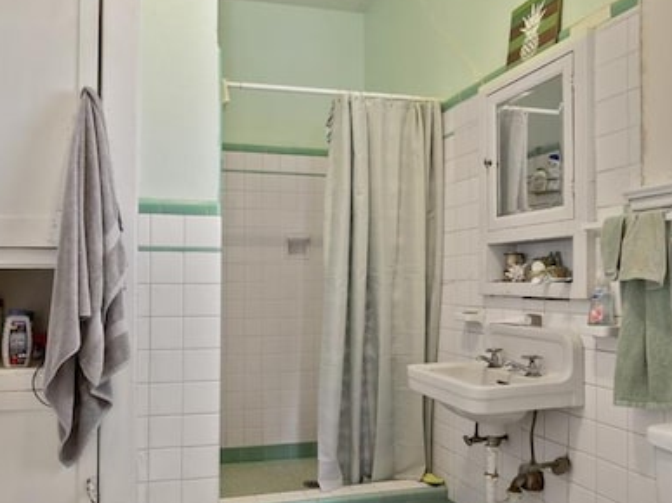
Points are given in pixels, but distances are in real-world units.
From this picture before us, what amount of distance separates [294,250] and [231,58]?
1.16m

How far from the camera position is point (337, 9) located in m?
3.22

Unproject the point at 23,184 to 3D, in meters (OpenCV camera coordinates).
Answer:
(-0.93, -0.20, 1.46)

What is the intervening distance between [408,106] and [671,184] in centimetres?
126

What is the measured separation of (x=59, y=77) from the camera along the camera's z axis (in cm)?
151

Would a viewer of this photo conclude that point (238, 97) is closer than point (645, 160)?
No

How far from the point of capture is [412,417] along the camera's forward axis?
7.72 ft

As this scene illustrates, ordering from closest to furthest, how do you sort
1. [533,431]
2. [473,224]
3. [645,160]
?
[645,160] < [533,431] < [473,224]

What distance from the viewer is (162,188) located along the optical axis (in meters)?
1.64

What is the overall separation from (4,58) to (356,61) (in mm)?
2180

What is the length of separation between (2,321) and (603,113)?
207 centimetres

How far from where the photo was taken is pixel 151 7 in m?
1.66

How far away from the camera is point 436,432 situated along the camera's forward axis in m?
2.37

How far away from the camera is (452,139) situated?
241 cm

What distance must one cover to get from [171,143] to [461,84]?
1329mm

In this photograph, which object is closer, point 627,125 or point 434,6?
point 627,125

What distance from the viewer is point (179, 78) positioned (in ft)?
5.52

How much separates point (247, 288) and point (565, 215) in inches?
64.3

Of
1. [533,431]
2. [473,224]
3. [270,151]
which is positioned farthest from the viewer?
[270,151]

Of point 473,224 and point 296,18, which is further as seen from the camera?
point 296,18

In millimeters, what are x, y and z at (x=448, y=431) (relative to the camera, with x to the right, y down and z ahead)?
(478, 783, 2290)

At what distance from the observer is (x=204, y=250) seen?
1658 millimetres

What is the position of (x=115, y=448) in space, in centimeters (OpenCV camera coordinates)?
(-68, 61, 150)
